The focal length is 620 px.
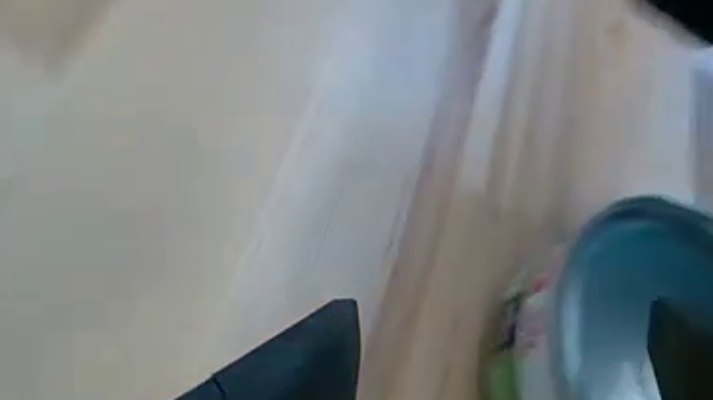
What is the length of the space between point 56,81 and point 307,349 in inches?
3.71

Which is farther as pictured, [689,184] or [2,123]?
[689,184]

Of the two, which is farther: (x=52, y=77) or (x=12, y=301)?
(x=52, y=77)

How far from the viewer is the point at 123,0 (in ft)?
0.524

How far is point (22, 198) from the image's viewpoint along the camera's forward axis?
0.431ft

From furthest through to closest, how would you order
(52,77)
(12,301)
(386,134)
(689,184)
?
(689,184), (386,134), (52,77), (12,301)

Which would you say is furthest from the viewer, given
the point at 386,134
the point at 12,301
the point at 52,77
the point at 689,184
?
the point at 689,184

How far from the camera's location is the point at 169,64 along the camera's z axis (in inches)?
6.14

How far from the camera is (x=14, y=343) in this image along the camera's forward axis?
0.392 feet

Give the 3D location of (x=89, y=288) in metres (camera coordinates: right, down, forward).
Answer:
(-0.050, 0.017, 0.127)

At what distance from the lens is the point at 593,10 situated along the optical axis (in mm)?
231

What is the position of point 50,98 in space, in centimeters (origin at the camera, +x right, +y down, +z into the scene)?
(-6.3, -2.1, 14.2)

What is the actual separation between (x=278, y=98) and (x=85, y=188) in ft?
0.164

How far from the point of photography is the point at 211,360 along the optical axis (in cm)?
12.8

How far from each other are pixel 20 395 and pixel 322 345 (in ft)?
0.205

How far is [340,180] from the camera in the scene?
0.157 m

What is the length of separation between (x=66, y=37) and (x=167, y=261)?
0.057 meters

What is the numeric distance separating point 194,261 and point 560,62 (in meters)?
0.141

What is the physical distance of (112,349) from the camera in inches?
4.88

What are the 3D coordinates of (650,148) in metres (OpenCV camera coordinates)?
(0.104, -0.019, 0.207)

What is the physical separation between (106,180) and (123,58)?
0.105ft

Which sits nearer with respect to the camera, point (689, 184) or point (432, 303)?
point (432, 303)

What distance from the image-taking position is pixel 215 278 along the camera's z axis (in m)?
0.136
